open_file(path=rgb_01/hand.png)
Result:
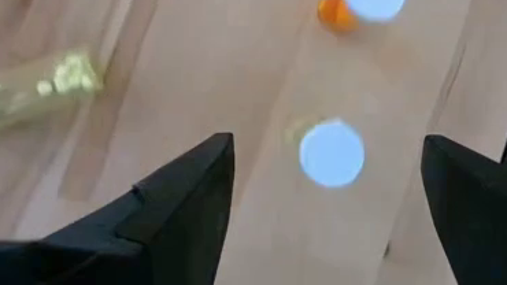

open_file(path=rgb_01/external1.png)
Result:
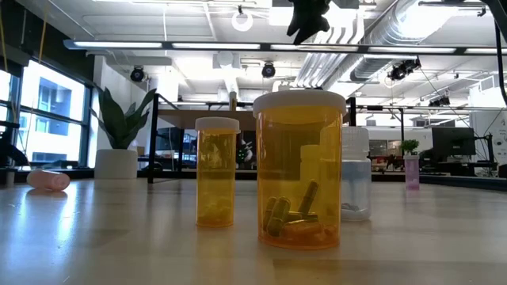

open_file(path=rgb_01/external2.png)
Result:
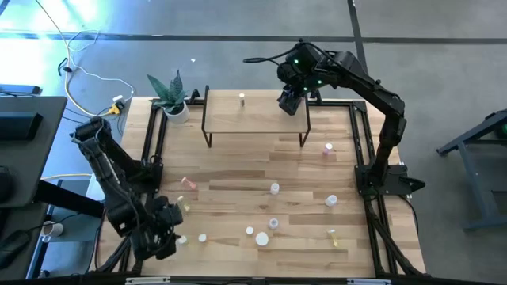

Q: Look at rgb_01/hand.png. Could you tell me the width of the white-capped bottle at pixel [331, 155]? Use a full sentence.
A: From the image, the width of the white-capped bottle at pixel [331, 155] is estimated at 2.8 cm.
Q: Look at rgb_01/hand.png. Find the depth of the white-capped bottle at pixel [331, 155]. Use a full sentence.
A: Along the camera's viewing axis, the white-capped bottle at pixel [331, 155] is 18.3 cm out.
